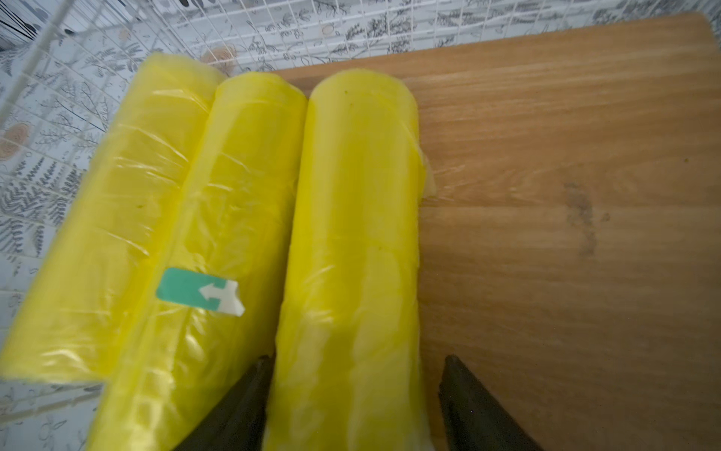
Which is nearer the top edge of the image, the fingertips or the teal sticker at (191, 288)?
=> The teal sticker at (191, 288).
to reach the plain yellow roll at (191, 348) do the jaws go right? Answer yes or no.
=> No.
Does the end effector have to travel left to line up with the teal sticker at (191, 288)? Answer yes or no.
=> Yes.
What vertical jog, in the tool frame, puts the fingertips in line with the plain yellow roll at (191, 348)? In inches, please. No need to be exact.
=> 1 up
